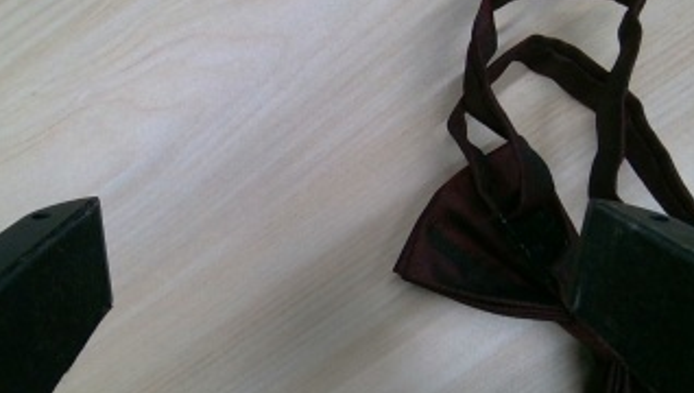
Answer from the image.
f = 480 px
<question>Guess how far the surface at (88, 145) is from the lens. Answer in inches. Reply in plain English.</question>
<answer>The z-distance from the camera to the surface at (88, 145) is 6.4 inches.</answer>
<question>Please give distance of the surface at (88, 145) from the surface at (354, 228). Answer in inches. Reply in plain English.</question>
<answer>The actual distance between the surface at (88, 145) and the surface at (354, 228) is close to 3.9 inches.</answer>
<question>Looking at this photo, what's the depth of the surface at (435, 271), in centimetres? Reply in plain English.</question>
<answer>The surface at (435, 271) appears at a camera distance of 15.1 centimetres.</answer>
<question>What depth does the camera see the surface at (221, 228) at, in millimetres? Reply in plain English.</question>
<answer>The z-distance from the camera to the surface at (221, 228) is 159 millimetres.</answer>
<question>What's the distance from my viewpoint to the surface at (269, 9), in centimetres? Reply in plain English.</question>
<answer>Looking through the camera, the surface at (269, 9) is about 17.0 centimetres away.</answer>
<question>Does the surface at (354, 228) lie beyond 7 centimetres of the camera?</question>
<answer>yes</answer>
